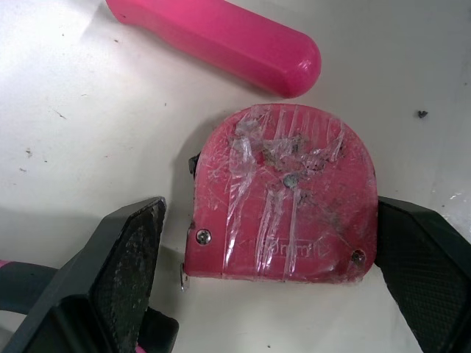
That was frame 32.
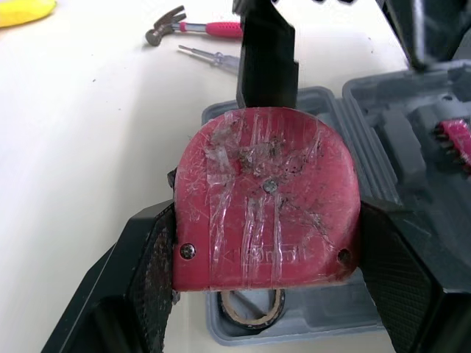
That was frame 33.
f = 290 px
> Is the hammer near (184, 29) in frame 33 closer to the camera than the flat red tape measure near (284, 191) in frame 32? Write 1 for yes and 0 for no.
0
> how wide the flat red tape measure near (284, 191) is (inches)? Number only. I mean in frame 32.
2.2
